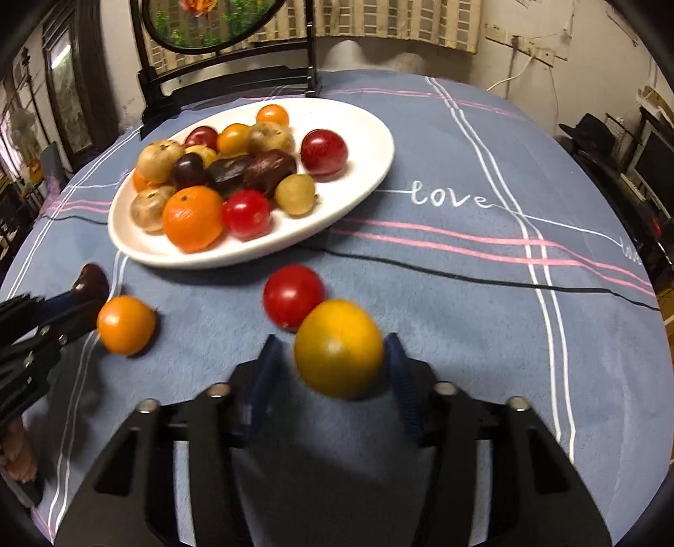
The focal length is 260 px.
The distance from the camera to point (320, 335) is 9 cm.
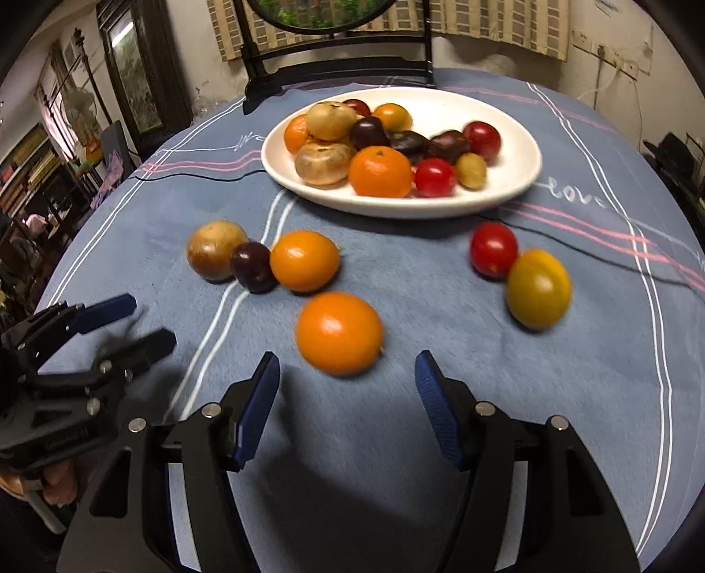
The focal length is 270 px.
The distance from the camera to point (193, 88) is 105 cm.
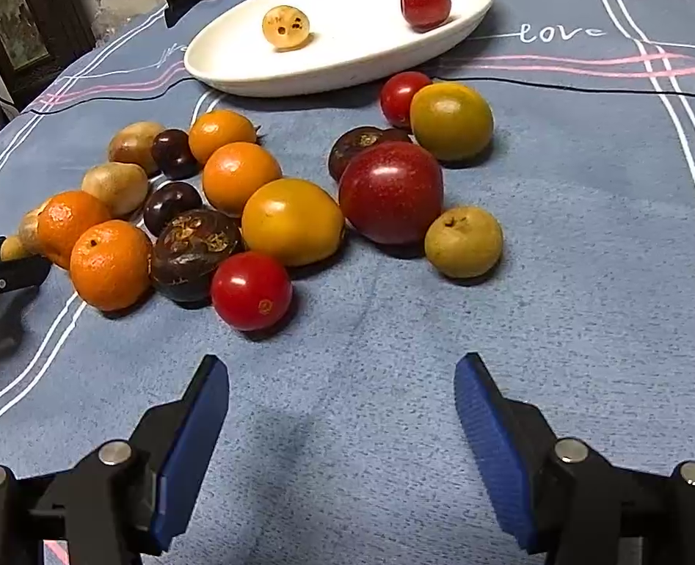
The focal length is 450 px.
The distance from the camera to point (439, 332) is 15 cm.
